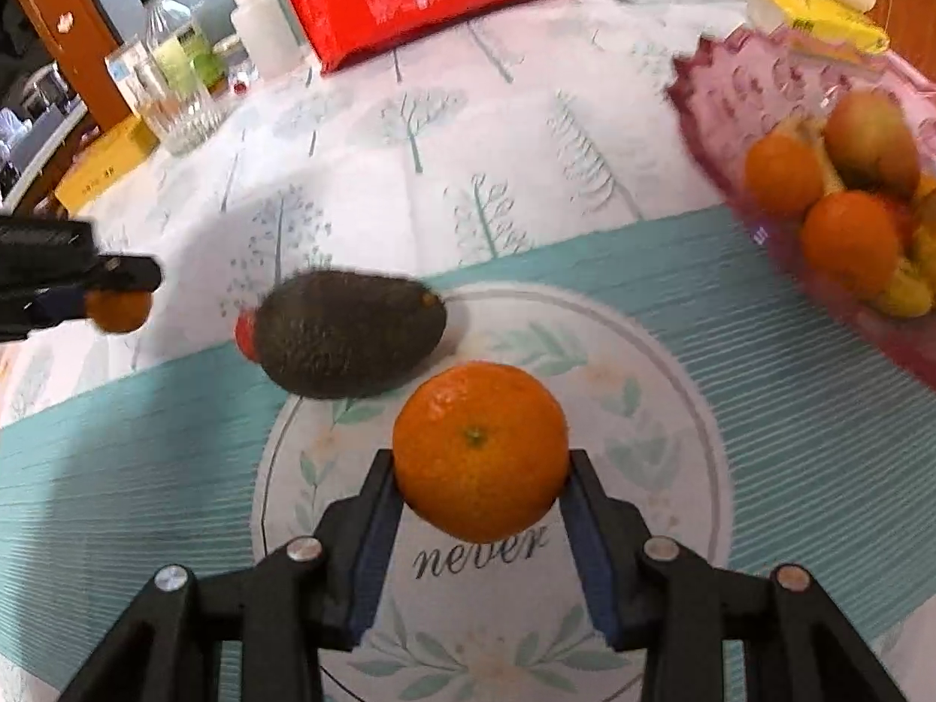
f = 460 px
1. Please work out how wide the dark avocado is.
Options: 2.0 inches | 1.4 inches | 2.9 inches
2.0 inches
2. What depth would a depth sensor at the camera report for the dark avocado?
Options: 3.2 inches | 6.7 inches
6.7 inches
